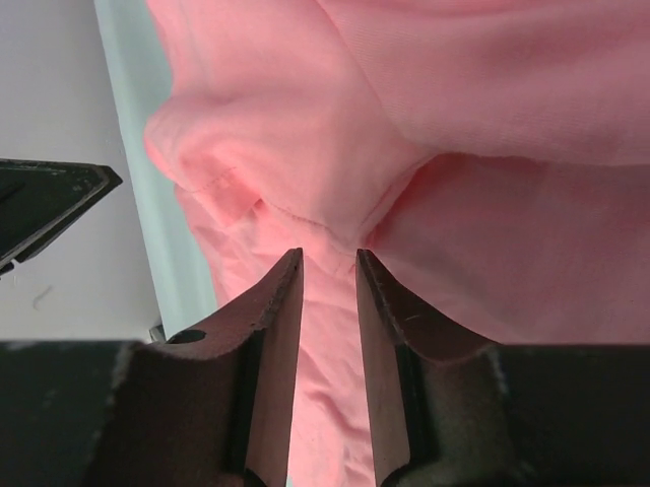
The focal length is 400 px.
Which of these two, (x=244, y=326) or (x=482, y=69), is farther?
(x=482, y=69)

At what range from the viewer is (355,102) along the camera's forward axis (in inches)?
5.78

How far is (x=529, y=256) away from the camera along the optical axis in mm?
121

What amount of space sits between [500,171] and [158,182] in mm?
334

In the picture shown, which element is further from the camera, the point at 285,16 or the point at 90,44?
the point at 90,44

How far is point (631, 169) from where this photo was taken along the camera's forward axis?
0.317ft

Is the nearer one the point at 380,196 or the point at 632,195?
the point at 632,195

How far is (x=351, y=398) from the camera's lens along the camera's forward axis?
0.21 metres

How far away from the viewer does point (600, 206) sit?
10.4cm

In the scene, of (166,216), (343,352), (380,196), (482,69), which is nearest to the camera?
(482,69)

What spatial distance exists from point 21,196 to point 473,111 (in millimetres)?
232

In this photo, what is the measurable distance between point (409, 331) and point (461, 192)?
0.07 m

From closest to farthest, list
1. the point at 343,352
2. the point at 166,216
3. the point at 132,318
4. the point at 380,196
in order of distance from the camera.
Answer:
the point at 380,196 < the point at 343,352 < the point at 166,216 < the point at 132,318

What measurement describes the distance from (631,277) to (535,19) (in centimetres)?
7.0

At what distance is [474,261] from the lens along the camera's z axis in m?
0.14

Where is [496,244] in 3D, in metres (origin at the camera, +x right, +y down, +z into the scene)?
(0.054, -0.001, 0.129)

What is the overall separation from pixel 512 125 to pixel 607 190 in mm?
29

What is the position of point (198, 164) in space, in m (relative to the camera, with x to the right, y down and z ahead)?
(-0.067, -0.042, 0.202)

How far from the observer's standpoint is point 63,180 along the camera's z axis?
0.22 meters

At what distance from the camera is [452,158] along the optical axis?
0.13 m

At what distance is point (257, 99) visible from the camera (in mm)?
179

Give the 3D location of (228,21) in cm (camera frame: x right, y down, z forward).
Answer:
(-4.6, -10.3, 18.0)

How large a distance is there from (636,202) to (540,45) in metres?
0.05
